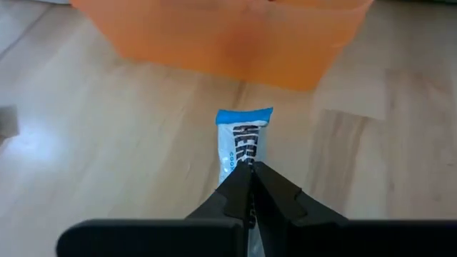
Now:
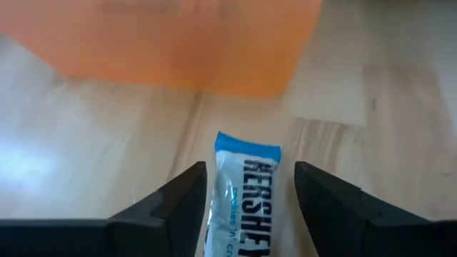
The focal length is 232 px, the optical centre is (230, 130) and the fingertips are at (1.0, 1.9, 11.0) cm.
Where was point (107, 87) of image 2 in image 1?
[161, 70]
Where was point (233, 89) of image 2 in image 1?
[273, 81]
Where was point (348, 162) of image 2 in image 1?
[367, 148]
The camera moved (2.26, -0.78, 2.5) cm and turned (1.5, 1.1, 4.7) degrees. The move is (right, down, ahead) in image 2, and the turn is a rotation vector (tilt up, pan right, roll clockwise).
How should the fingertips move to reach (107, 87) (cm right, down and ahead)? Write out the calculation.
Same point in image 1: (161, 70)
Lens distortion: small
Corrected for the turn = (161, 70) rotated by (-1.5, -1.1, -4.7) degrees = (152, 82)
Parallax in x = 152 - 107 = 45 px
Pixels from centre = 152 - 230 = -78 px
Depth = (focal length · move right - pixels from centre · move ahead) / parallax = (232 · 2.26 - (-78) · 2.5) / 45 = (524.32 - (-195)) / 45 = 719.32 / 45 = 16.0 cm
Right of the camera = (x - centre x) · depth / focal length = (107 - 230) · 16.0 / 232 = -8.5 cm
Down from the camera = (y - centre y) · depth / focal length = (87 - 130) · 16.0 / 232 = -3.0 cm
Offset = (right, down, depth) - fingertips = (-8.5, -3.0, 16.0) - (1.0, 1.9, 11.0) = (-9.5, -4.9, 5.0) cm
Would closing now pinch that exact spot? no
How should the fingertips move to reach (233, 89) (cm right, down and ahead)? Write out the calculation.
Same point in image 1: (273, 81)
Lens distortion: small
Corrected for the turn = (273, 81) rotated by (-1.5, -1.1, -4.7) degrees = (264, 84)
Parallax in x = 264 - 233 = 31 px
Pixels from centre = 264 - 230 = 34 px
Depth = (focal length · move right - pixels from centre · move ahead) / parallax = (232 · 2.26 - 34 · 2.5) / 31 = (524.32 - 85) / 31 = 439.32 / 31 = 14.2 cm
Right of the camera = (x - centre x) · depth / focal length = (233 - 230) · 14.2 / 232 = 0.2 cm
Down from the camera = (y - centre y) · depth / focal length = (89 - 130) · 14.2 / 232 = -2.5 cm
Offset = (right, down, depth) - fingertips = (0.2, -2.5, 14.2) - (1.0, 1.9, 11.0) = (-0.8, -4.4, 3.2) cm
Would closing now pinch that exact spot? no
